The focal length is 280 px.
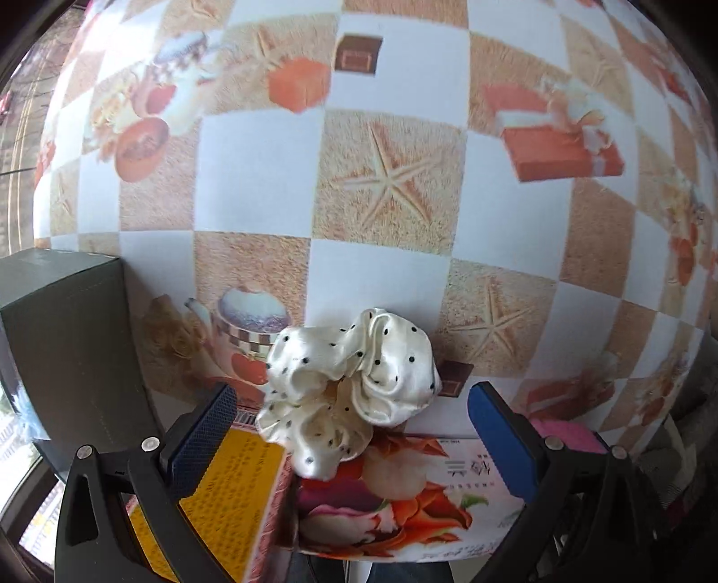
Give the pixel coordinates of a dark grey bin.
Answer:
(67,350)

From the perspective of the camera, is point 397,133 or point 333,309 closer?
point 397,133

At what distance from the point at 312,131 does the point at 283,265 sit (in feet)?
0.21

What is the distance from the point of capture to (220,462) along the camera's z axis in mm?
119

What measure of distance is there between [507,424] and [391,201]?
0.326ft

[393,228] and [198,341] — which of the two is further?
[198,341]

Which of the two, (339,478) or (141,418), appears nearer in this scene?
(339,478)

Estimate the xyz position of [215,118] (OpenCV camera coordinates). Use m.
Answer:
(-0.068, -0.094, 0.102)

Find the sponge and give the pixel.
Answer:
(568, 433)

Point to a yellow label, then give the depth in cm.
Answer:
(225, 507), 9.4 cm

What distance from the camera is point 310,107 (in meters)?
0.10

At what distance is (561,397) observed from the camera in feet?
0.47

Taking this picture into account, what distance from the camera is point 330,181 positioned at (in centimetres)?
11.2

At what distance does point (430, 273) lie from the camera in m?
0.12

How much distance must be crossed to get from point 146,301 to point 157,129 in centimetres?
10.8

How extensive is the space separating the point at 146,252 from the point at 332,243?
4.51 inches

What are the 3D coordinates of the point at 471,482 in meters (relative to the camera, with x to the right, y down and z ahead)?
(0.066, 0.097, 0.119)

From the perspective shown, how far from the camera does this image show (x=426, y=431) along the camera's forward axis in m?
0.16

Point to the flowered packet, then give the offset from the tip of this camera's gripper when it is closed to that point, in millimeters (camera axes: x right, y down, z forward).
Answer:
[404,489], offset (27, 59, -14)

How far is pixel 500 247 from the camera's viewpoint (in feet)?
0.38

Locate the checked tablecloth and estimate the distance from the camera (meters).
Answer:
[382,179], 0.110 meters

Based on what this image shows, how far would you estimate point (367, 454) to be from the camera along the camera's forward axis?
0.14 m
